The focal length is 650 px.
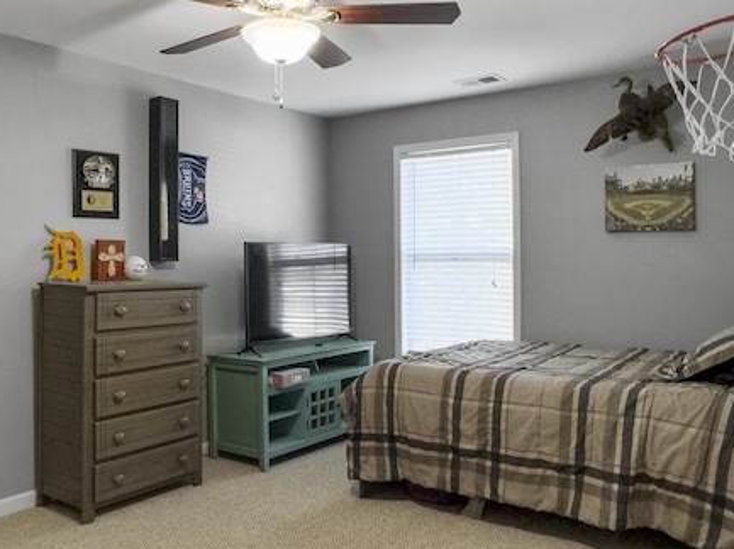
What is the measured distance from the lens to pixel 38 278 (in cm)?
329

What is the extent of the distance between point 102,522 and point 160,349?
2.82ft

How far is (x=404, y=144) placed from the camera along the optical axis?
498cm

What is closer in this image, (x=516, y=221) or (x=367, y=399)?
(x=367, y=399)

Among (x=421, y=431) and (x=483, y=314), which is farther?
(x=483, y=314)

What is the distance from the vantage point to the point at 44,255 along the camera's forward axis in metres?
3.31

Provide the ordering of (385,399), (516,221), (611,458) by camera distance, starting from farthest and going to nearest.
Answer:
(516,221) > (385,399) > (611,458)

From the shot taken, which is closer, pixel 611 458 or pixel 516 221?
pixel 611 458

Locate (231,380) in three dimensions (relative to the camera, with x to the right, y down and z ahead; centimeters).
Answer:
(-85, 66, 403)

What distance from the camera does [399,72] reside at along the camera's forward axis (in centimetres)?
397

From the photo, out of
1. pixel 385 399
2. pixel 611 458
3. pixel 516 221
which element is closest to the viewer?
pixel 611 458

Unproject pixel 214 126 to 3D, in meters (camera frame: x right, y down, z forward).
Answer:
(-1.03, -1.00, 4.29)

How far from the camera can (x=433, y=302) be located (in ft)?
16.2

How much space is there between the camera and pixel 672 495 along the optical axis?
268 centimetres

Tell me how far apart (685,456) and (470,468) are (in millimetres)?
913

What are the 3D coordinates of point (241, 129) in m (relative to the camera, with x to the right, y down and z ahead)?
(-0.89, -1.02, 4.51)

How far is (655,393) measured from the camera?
9.14 ft

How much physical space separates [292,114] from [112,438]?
2.82 m

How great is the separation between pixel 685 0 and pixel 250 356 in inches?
116

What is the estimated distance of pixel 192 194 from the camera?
4135mm

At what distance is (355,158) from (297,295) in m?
1.39

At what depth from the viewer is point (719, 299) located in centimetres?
388

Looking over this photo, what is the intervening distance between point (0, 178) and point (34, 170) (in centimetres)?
19
